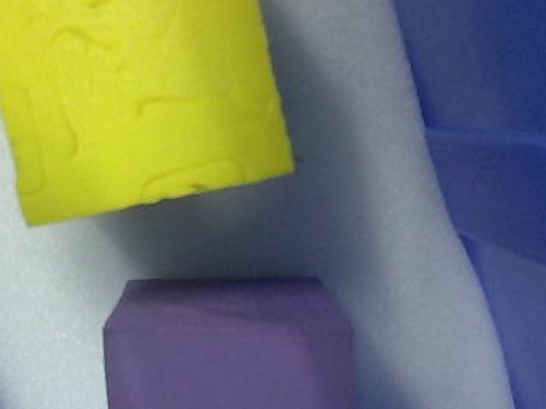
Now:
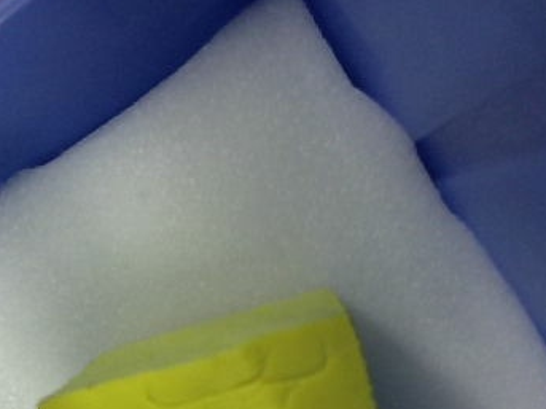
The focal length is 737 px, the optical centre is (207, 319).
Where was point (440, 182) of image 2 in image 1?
out of view
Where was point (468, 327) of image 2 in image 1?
[350, 16]
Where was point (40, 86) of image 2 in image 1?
out of view
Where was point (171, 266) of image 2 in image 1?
out of view
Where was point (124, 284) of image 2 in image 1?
out of view
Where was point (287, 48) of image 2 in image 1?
out of view
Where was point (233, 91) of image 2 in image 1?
out of view
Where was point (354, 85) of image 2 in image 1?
out of view
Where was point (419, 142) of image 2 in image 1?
out of view
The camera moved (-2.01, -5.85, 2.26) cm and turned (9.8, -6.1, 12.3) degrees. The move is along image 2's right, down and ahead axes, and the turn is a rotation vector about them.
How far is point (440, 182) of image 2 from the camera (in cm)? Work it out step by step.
Same point in image 1: out of view, so can't triangulate
Depth ~ 17.7 cm
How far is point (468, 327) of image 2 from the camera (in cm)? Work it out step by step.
Same point in image 1: (350, 16)
Lens distortion: small
Without the rotation = (350, 16) rotated by (-9.8, 6.1, -12.3) degrees = (369, 119)
Shift in y = 119 - 327 = -208 px
Pixels from centre = 119 - 319 = -200 px
Depth = (focal length * move down - pixels from centre * move ahead) / shift = (737 * (-5.85) - (-200) * 2.26) / (-208) = (-4311.45 - (-452)) / (-208) = -3859.45 / (-208) = 18.6 cm
